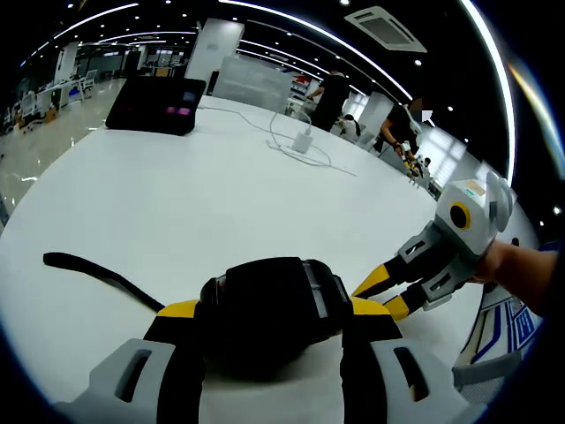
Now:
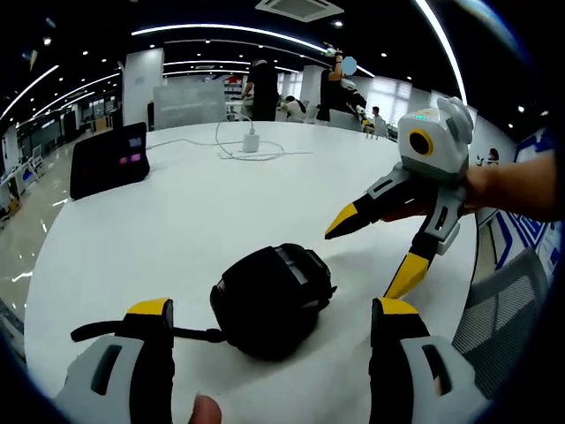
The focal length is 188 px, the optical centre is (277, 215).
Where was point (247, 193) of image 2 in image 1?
[283, 190]
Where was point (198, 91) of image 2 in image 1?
[265, 77]
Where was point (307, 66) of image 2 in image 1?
[375, 93]
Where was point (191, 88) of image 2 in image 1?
[259, 72]
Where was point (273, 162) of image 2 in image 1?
[317, 170]
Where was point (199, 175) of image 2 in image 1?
[241, 153]
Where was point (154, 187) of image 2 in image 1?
[191, 147]
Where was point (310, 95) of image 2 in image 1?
[368, 121]
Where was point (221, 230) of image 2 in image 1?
[243, 216]
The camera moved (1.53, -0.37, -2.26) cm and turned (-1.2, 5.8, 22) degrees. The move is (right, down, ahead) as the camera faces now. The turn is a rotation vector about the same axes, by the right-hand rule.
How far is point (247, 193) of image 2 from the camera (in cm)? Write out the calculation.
Match in image 1: (283, 190)
Lens distortion: small
Without the rotation = (283, 190) rotated by (1.2, -5.8, -22) degrees = (254, 189)
Disparity in x = 254 - 247 = 7 px, too small to triangulate
Depth ≈ 33.1 cm
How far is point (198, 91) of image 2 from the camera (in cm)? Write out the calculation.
Match in image 1: (265, 77)
Lens distortion: too large to triangulate
Depth ≈ 84.1 cm
